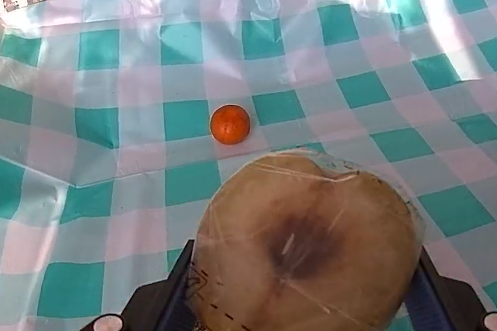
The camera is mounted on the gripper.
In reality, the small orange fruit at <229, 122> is 0.042 metres wide.
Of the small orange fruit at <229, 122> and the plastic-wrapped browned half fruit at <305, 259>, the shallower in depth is the plastic-wrapped browned half fruit.
